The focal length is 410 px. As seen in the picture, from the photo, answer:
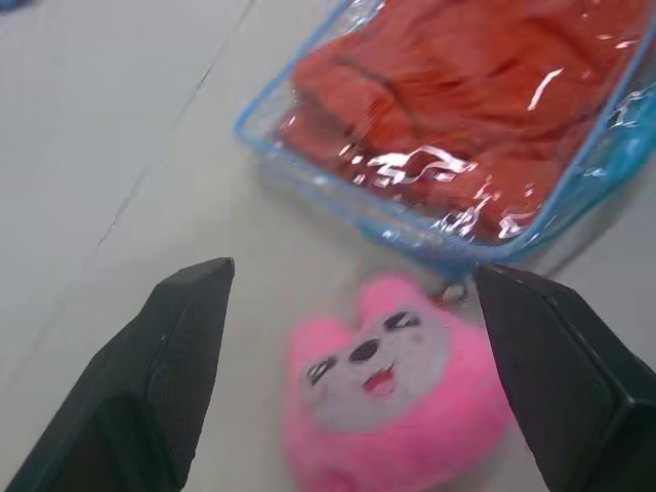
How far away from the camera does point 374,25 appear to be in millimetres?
266

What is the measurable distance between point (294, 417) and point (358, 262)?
85 mm

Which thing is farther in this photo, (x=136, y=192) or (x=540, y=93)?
(x=136, y=192)

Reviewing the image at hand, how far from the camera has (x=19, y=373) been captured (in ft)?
0.842

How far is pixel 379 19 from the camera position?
0.879 feet

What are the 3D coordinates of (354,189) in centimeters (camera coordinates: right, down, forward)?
(1.5, -3.3, 22.8)

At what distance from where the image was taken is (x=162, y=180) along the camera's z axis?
0.963 ft

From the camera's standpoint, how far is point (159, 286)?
7.7cm

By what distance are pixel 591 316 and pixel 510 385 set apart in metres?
0.023

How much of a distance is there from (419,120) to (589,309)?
0.567 feet

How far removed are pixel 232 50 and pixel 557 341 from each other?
1.135 feet

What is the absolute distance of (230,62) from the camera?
331 millimetres

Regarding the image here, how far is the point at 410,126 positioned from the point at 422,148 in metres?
0.015

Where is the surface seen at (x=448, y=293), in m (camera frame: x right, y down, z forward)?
(0.056, 0.022, 0.190)

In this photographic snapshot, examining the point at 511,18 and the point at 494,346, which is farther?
the point at 511,18

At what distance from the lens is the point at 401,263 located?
0.676 feet

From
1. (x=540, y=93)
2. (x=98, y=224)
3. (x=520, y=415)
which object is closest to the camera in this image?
(x=520, y=415)

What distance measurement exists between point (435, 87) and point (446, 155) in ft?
0.148

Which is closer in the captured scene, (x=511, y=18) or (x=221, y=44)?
(x=511, y=18)

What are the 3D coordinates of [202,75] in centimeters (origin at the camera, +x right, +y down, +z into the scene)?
(-10.4, -14.4, 33.5)

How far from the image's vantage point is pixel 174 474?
6.6 centimetres

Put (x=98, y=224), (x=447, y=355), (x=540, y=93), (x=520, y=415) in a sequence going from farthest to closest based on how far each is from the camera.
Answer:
(x=98, y=224), (x=540, y=93), (x=447, y=355), (x=520, y=415)

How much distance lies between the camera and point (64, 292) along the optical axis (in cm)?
27.6
